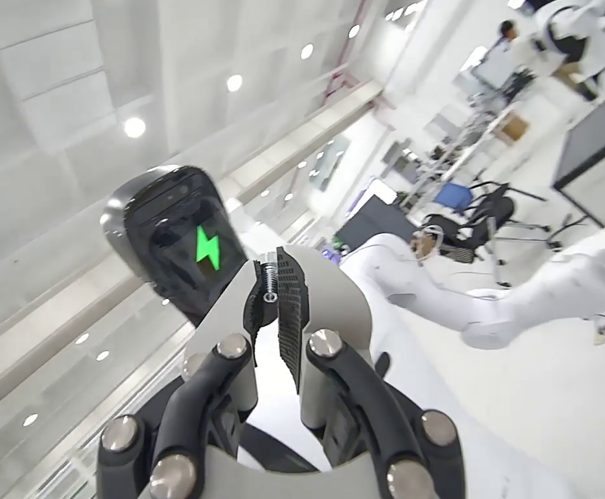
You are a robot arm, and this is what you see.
- Which of the small threaded bolt at pixel (267, 275) and the spot at (437, 342) is at the greater distance from the camera? Answer in a sentence.
- Of the small threaded bolt at pixel (267, 275) and the spot at (437, 342), the camera is farther from the spot at (437, 342).
- Camera distance of the spot at (381, 112)? A rough figure will do. Answer in a sentence.
- The spot at (381, 112) sits 5.8 m from the camera.
- depth from camera for the spot at (322, 6)
A rough figure will do. Answer in a sentence.
- The spot at (322, 6) sits 4.1 m from the camera.
